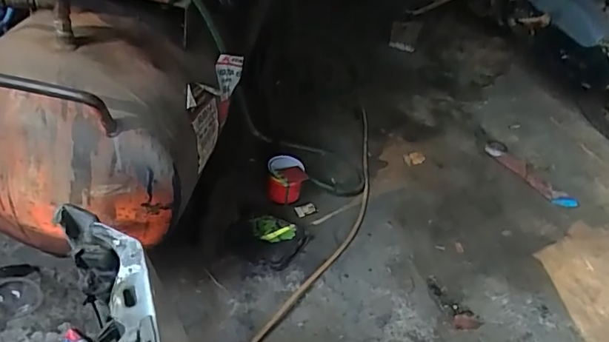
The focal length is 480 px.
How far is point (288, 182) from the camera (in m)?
0.925
